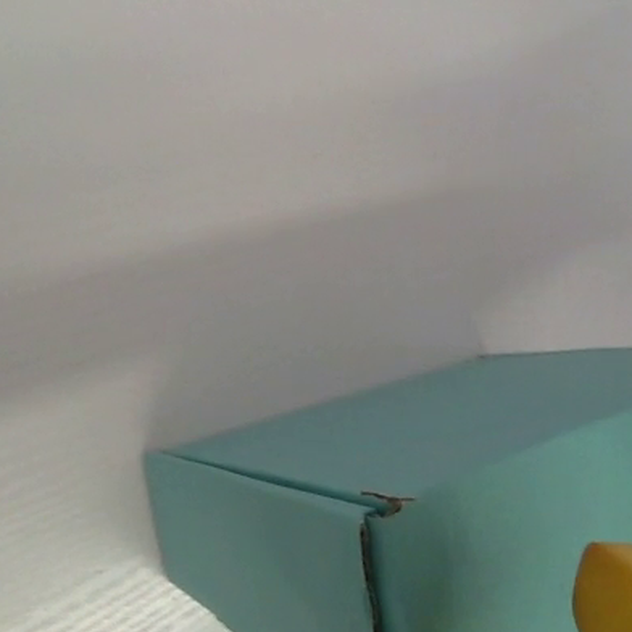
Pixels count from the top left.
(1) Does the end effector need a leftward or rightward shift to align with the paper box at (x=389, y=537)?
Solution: I'm going with right.
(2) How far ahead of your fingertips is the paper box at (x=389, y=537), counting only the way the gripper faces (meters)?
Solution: I'd say 0.009 meters.
